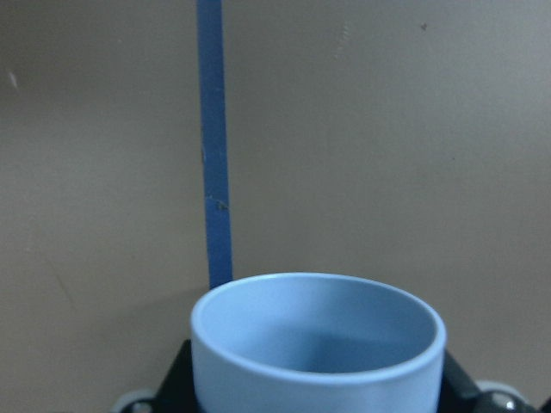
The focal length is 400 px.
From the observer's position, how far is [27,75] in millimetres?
151

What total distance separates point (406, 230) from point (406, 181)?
0.073 feet

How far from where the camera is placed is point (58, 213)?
0.514 ft

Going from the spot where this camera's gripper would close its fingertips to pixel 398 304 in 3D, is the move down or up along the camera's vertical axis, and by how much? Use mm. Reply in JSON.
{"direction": "up", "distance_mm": 20}

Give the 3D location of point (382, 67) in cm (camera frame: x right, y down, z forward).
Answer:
(4.6, -6.1, 17.4)

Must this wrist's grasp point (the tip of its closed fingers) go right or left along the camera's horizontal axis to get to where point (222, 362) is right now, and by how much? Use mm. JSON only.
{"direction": "left", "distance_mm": 28}

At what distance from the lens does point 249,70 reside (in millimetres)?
164

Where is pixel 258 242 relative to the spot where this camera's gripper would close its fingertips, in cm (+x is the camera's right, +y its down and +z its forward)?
(-2.0, -4.3, 1.0)

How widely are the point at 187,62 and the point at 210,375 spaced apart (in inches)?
4.61

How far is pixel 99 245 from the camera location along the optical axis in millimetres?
160

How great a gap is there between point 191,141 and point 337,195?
2.59 inches

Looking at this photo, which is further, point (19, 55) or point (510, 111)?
point (510, 111)

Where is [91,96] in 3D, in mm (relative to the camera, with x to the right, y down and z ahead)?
(-72, -43, 155)

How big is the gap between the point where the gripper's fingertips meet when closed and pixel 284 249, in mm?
43

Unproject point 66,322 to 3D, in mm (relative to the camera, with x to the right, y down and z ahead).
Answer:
(-84, 46, 160)

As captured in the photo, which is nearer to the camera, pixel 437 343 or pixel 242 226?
pixel 437 343

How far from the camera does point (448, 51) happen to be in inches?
7.01

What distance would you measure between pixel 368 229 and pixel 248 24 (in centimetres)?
10.1

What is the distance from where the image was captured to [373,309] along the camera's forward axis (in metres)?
0.15

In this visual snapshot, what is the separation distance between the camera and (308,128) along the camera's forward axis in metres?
0.17

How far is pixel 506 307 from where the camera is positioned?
0.19 m

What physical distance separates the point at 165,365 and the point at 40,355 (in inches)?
1.95

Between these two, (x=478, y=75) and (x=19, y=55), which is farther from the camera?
(x=478, y=75)

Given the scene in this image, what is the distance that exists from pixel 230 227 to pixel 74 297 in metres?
0.07

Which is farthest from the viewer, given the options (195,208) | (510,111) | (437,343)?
(510,111)

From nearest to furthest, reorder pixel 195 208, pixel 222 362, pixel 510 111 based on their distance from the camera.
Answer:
pixel 222 362
pixel 195 208
pixel 510 111

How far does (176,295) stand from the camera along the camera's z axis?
0.547 feet
